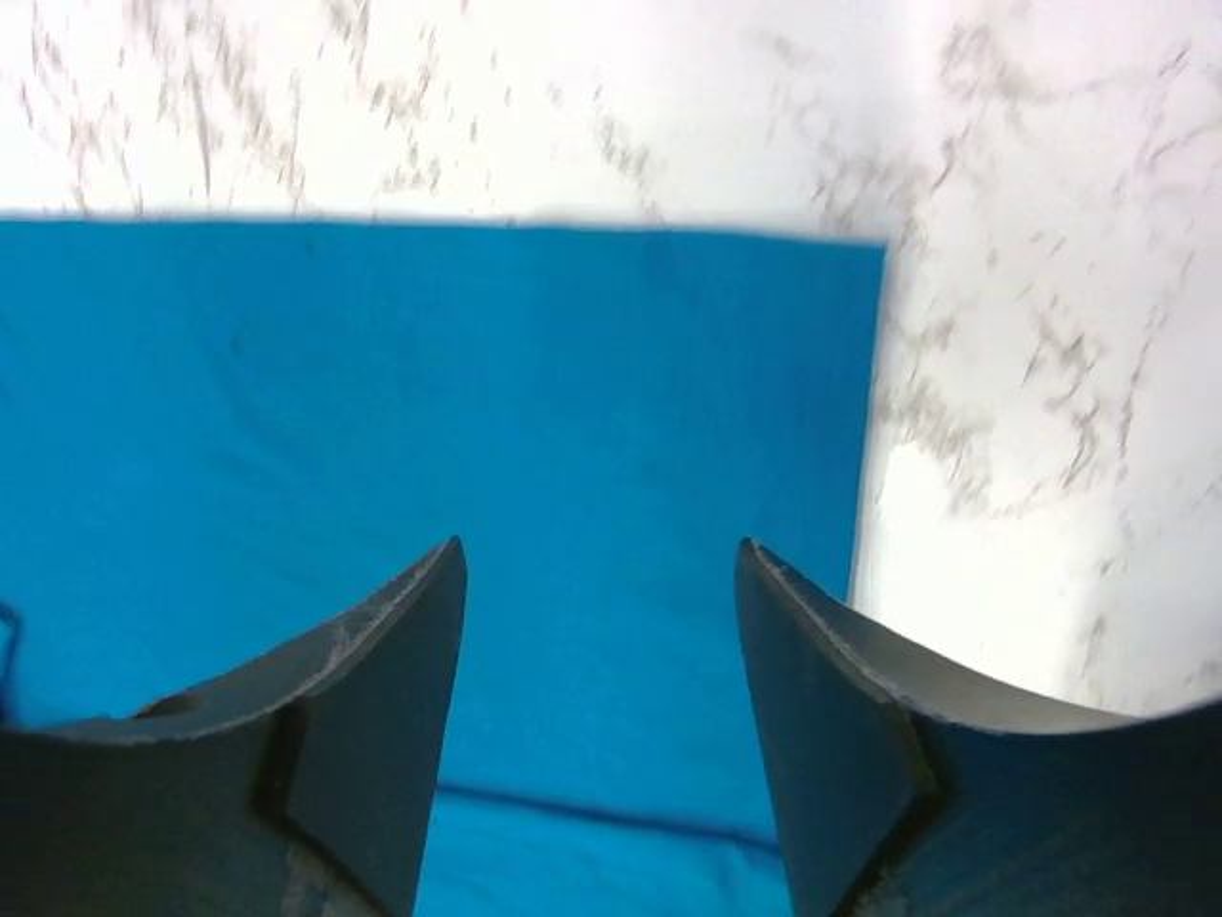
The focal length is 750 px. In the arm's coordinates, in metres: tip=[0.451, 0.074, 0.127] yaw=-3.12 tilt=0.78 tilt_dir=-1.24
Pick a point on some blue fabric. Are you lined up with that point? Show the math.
Blue fabric: at (252, 411)
Spot straight below the gripper: (694, 479)
Error right in the image ~ -0.181 m
Error up in the image ~ 0.020 m
Image right, in the arm's axes = (cos(yaw), sin(yaw)) = (cos(-3.12), sin(-3.12)) = (-1.000, -0.022)
Image up, in the arm's axes = (-sin(yaw), cos(yaw)) = (0.022, -1.000)
Move = error right * image right + error up * image up = -0.181 * (-1.000, -0.022) + 0.020 * (0.022, -1.000) = (0.181, -0.016) m
Target = tip + move = (0.451, 0.074) + (0.181, -0.016) = (0.632, 0.058) m
Length of the move = sqrt(0.181**2 + (-0.016)**2) = 0.182 m
Lined up (within 0.02 m)? 0.182 >= 0.02, so no
